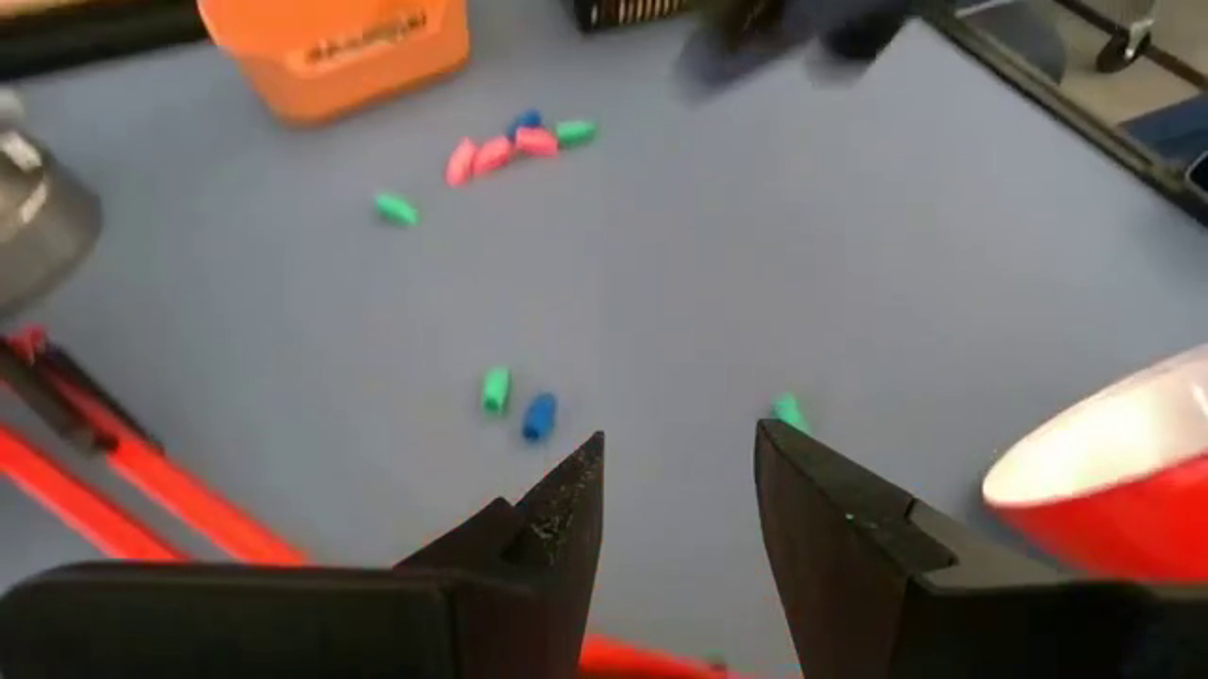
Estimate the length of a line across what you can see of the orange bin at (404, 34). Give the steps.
Actual span ~ 13.7 cm
Opposite edges: (238, 61), (465, 61)
Apparent span = 465 - 238 = 227 px
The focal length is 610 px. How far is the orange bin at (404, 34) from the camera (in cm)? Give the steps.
Depth = focal length * actual span / apparent span = 610 * 13.7 / 227 = 36.8 cm
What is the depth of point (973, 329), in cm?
28.8
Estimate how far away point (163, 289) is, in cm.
32.1
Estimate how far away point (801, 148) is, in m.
0.366
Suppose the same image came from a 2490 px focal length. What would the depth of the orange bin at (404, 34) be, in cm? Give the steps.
Depth = focal length * actual span / apparent span = 2490 * 13.7 / 227 = 150.3 cm
